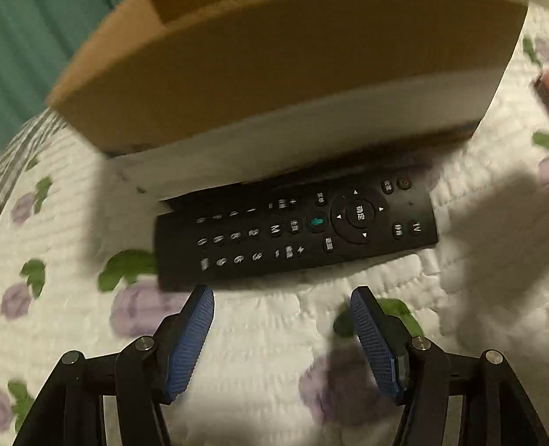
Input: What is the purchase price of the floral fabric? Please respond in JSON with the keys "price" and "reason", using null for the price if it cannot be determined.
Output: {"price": null, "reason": "The price of the fabric cannot be determined from the photo."}
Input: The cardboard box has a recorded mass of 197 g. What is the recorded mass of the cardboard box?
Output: 197 g
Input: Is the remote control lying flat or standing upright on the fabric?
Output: Lying flat
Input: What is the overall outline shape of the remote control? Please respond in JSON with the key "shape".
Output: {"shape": "rectangular"}
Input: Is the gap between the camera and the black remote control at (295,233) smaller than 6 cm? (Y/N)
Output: N
